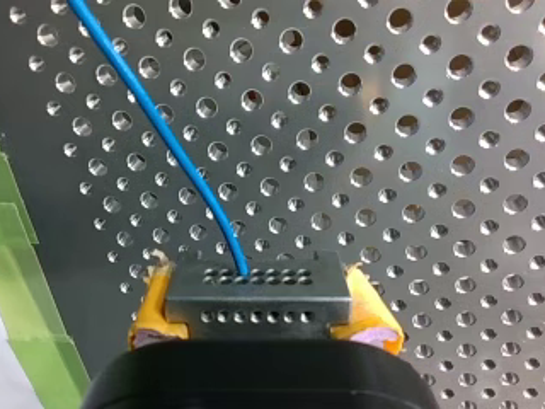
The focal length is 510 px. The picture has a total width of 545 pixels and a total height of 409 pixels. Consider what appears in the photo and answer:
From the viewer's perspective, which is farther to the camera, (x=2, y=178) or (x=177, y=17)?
(x=2, y=178)

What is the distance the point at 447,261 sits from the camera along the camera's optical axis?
23.7 centimetres

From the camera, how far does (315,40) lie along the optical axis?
0.653 feet

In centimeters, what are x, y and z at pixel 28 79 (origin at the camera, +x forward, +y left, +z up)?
(22.4, 10.8, 5.5)

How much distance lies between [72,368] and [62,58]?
0.632ft

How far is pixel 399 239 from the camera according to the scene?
0.235 meters

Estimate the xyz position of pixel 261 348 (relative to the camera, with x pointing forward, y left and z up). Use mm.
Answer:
(87, 2, -25)

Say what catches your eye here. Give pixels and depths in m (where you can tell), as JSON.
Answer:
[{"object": "table", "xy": [440, 171], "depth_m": 0.217}, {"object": "connector", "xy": [258, 285]}]

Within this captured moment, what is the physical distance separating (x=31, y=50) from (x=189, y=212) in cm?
9.8

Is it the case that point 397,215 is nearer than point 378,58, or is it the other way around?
point 378,58

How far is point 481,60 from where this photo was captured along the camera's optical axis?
19.5 cm

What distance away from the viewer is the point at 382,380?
82 millimetres

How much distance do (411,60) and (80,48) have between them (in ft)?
0.438

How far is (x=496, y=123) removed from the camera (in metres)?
0.205

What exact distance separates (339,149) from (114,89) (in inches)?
3.93

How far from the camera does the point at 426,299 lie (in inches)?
9.75

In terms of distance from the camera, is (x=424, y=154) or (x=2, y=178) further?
(x=2, y=178)

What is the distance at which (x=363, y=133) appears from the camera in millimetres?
218
